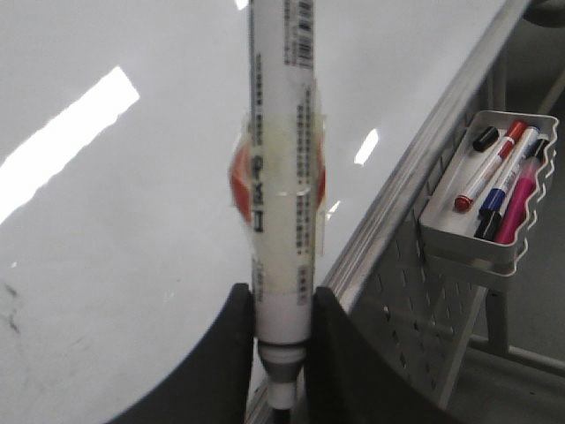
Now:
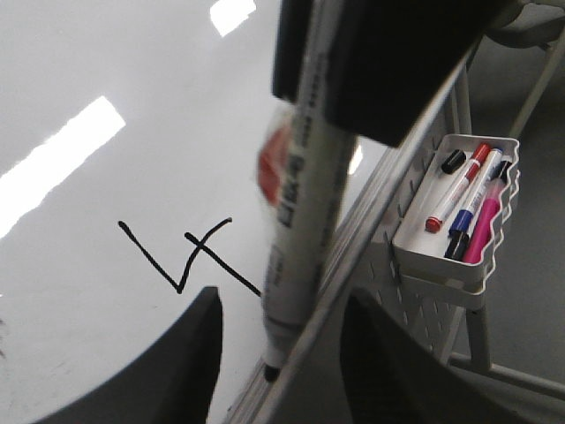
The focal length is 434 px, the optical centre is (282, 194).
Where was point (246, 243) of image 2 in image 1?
hidden
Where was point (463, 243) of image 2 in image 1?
[495, 222]
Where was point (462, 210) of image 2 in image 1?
[494, 189]
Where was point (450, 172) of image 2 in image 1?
[482, 150]
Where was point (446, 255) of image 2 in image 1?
[476, 235]
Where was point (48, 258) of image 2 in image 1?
[65, 226]
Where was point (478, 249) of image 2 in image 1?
[511, 229]
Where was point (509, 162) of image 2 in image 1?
[547, 141]
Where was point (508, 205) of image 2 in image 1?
[542, 185]
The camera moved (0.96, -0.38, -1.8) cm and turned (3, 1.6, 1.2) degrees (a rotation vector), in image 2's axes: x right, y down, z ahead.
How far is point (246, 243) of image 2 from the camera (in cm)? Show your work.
Same point in image 1: hidden, so can't triangulate
Depth by eye ≈ 23.6 cm
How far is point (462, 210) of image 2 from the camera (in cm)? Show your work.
Same point in image 1: (494, 189)
Lens distortion: small
With the camera's turn undone = (494, 189) rotated by (-3, -1.6, -1.2) degrees = (479, 207)
Parallax in x = 479 - 462 = 17 px
Pixels from centre = 479 - 282 = 197 px
Depth = (focal length × move right - pixels from centre × move ahead) / parallax = (434 × 0.96 - 197 × (-1.8)) / 17 = (416.64 - (-354.6)) / 17 = 771.24 / 17 = 45.4 cm
